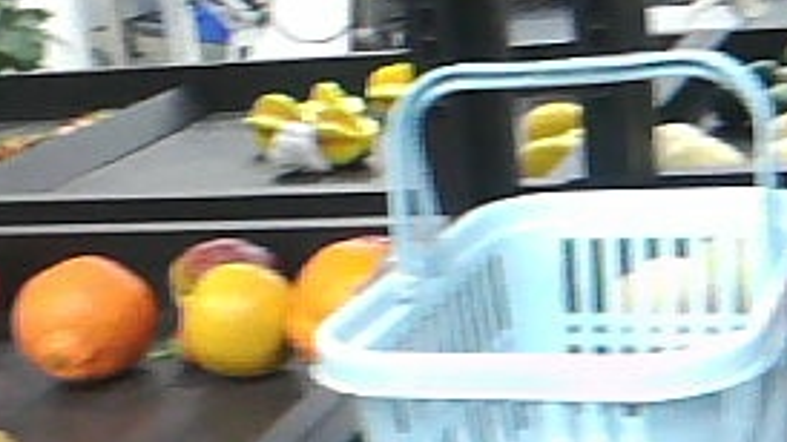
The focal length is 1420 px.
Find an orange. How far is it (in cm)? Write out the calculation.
Position in the image: (81, 317)
Opposite edges: (84, 256), (84, 380)
Size in pixels = 380 - 256 = 124 px
Physical size: about 9.1 cm
Distance from the camera = focal length * physical size / size in pixels = 1420 * 9.1 / 124 = 104.2 cm
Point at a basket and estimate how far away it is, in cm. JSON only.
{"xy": [504, 380], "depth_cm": 55.9}
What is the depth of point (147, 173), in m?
1.730
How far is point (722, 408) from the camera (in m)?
0.576
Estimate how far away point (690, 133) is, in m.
1.247
